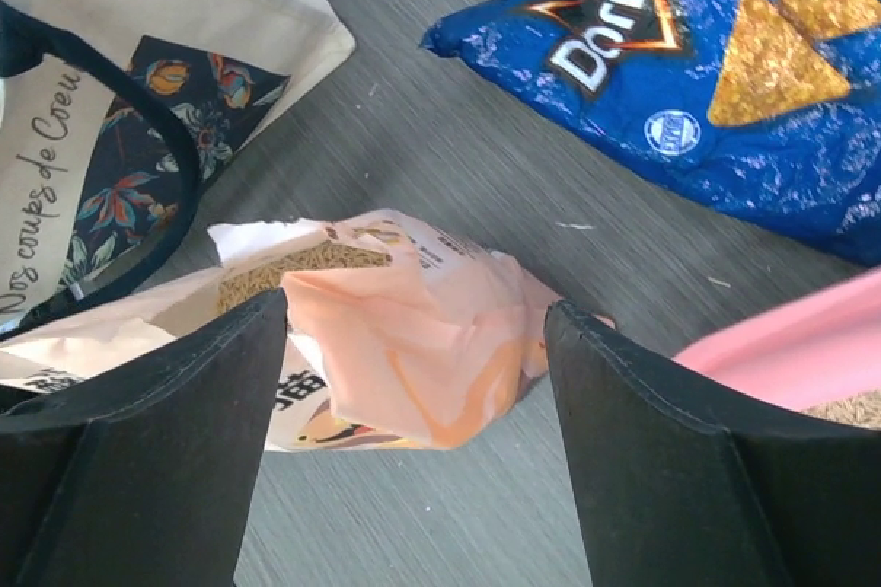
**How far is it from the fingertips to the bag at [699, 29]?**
About 10.9 inches from the bag at [699, 29].

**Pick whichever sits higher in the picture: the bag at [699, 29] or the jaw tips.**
The bag at [699, 29] is higher in the picture.

